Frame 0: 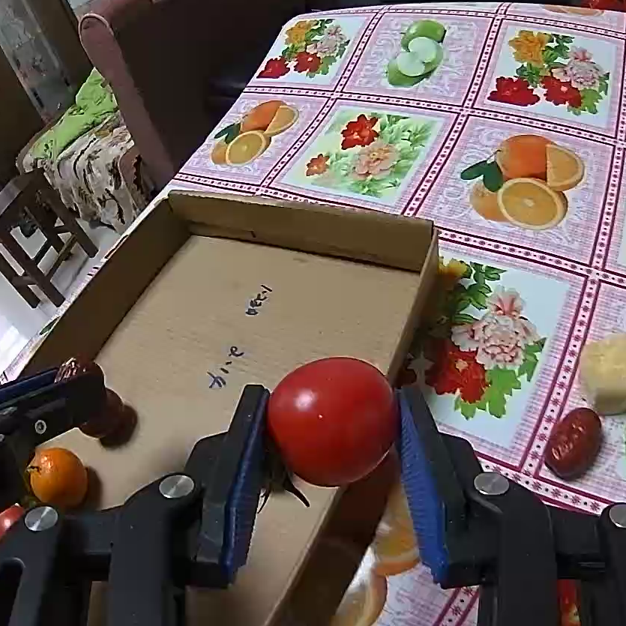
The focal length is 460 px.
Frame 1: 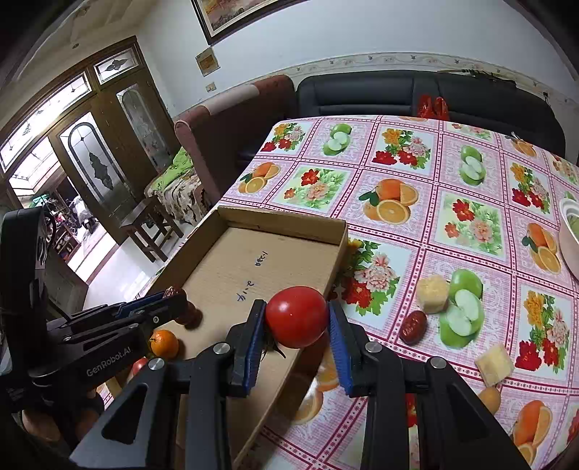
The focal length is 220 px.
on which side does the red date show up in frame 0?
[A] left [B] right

B

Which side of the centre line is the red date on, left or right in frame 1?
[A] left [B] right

B

